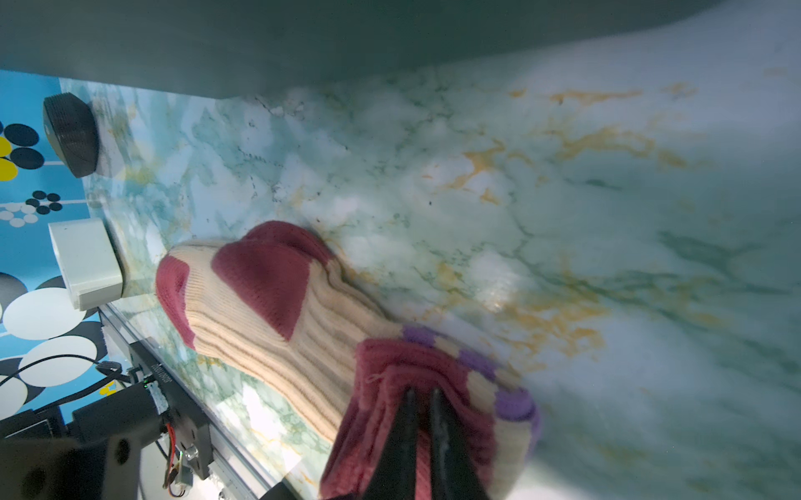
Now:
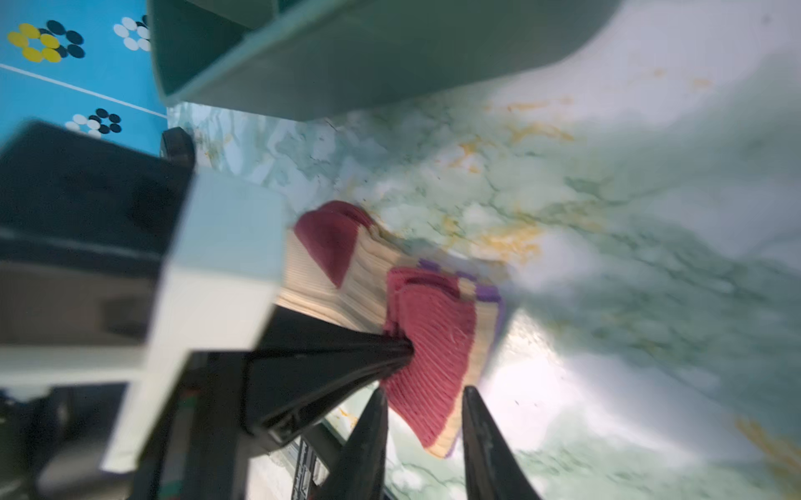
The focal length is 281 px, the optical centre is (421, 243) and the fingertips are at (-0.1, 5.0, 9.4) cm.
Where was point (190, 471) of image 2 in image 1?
out of view
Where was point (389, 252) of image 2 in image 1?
[356, 309]
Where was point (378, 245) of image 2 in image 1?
[339, 297]
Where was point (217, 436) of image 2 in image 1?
out of view
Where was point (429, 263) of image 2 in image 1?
[419, 335]
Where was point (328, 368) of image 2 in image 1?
out of view
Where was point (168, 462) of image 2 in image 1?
out of view
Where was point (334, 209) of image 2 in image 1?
[273, 237]
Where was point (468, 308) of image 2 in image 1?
[484, 428]
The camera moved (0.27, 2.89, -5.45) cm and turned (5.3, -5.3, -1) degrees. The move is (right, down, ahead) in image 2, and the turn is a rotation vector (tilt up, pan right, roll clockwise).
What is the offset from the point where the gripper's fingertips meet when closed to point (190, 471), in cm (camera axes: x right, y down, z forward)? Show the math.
Match in image 1: out of view, so can't triangulate
Depth by eye ≈ 8.4 cm
Right of the camera ≈ -7.0 cm
Down from the camera ≈ 6.5 cm
From the fingertips = (right, down, depth) - fingertips = (-7.0, 6.5, 8.4) - (-0.1, 5.0, 9.4) = (-6.9, 1.5, -1.0) cm
Is that point where the fingertips would close? no
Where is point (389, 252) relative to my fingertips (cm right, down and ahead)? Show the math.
Match in image 1: (356, 309)
Lens distortion: small
Corrected for the turn = (356, 309) rotated by (-5.3, 5.3, 1) degrees = (380, 335)
Shift in y = 335 - 252 = 83 px
Pixels from centre = 335 - 243 = 92 px
Depth = (focal length · move down - pixels from centre · move ahead) / shift = (281 · 2.89 - 92 · (-5.45)) / 83 = (812.09 - (-501.4)) / 83 = 1313.49 / 83 = 15.8 cm
Right of the camera = (x - centre x) · depth / focal length = (389 - 421) · 15.8 / 281 = -1.8 cm
Down from the camera = (y - centre y) · depth / focal length = (252 - 243) · 15.8 / 281 = 0.5 cm
From the fingertips = (right, down, depth) - fingertips = (-1.8, 0.5, 15.8) - (-0.1, 5.0, 9.4) = (-1.7, -4.5, 6.4) cm
Is that point where the fingertips would close? no
